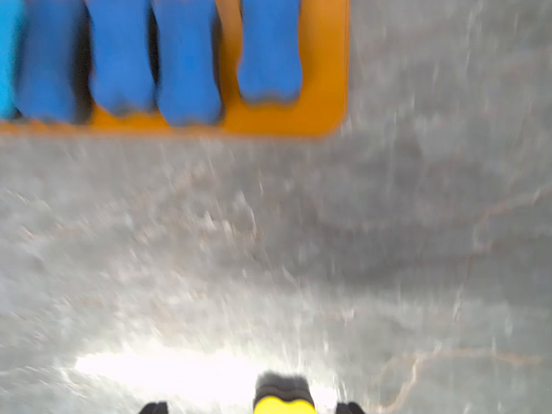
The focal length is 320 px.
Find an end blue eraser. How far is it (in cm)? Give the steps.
Position in the image: (269, 72)
Edges: (242, 32), (297, 33)
Size in the image = sqrt((297 - 242)^2 + (33 - 32)^2) = 55 px
True size: about 3.1 cm
Depth = focal length * true size / size in the image = 320 * 3.1 / 55 = 18.0 cm
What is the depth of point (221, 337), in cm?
21.4
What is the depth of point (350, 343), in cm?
21.1
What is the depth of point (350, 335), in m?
0.211
